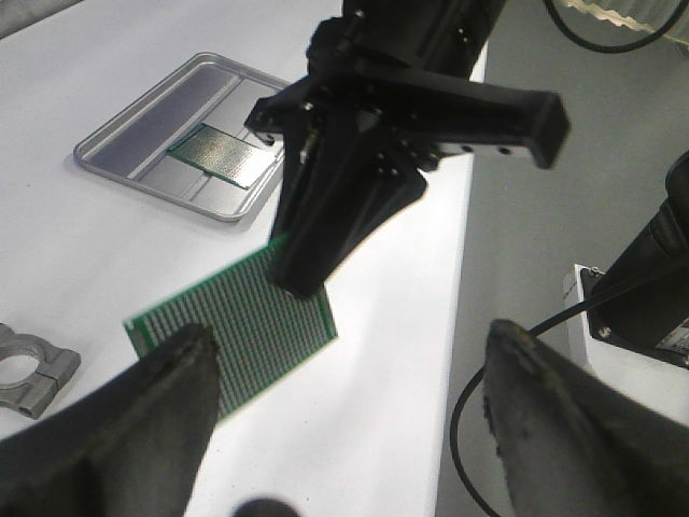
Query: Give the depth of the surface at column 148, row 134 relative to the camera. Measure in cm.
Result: Roughly 47.0 centimetres.
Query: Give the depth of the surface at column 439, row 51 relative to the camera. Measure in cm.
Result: Roughly 20.9 centimetres.
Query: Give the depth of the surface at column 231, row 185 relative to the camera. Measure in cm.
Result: Roughly 45.0 centimetres.
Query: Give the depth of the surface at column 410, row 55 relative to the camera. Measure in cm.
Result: Roughly 20.0 centimetres.
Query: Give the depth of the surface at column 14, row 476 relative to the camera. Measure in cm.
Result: Roughly 6.0 centimetres.
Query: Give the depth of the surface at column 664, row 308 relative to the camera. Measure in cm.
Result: Roughly 40.3 centimetres.
